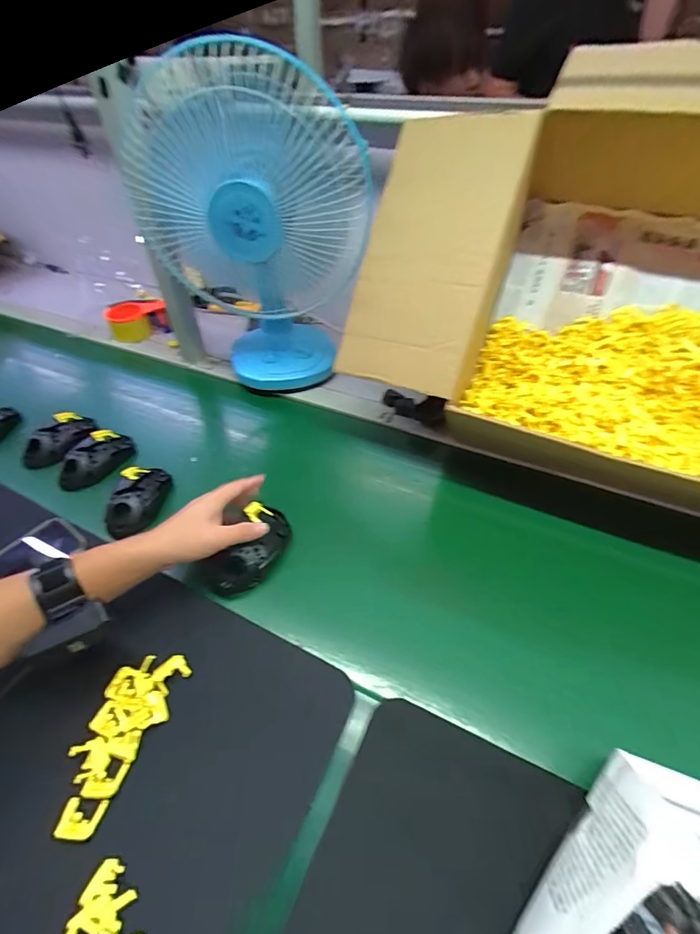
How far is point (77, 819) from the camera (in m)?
0.334
